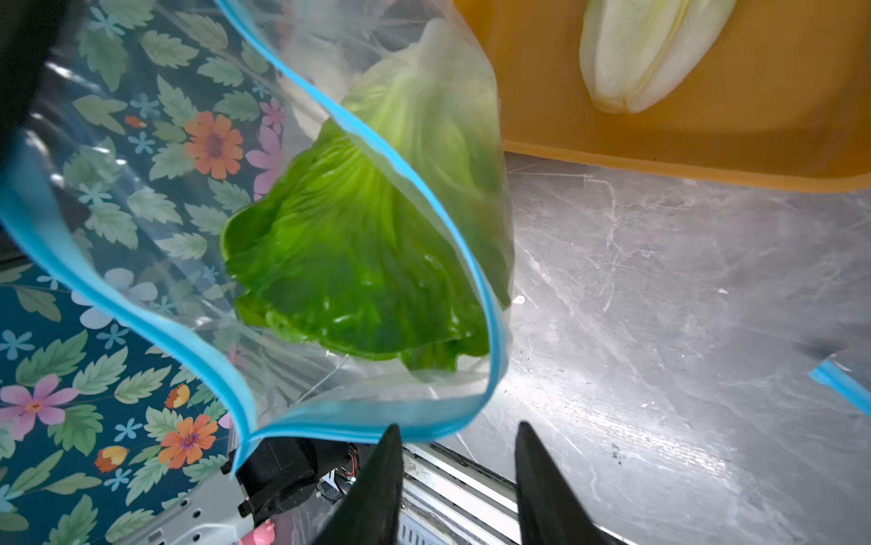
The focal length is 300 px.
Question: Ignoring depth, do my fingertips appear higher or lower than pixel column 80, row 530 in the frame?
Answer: higher

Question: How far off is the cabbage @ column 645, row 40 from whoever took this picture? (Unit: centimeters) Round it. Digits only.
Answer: 22

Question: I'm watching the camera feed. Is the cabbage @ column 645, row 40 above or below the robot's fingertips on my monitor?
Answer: above

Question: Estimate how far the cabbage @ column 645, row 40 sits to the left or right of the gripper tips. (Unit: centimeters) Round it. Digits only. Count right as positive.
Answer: +14

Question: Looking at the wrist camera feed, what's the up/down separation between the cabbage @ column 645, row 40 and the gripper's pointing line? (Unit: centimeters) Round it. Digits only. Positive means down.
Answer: -12

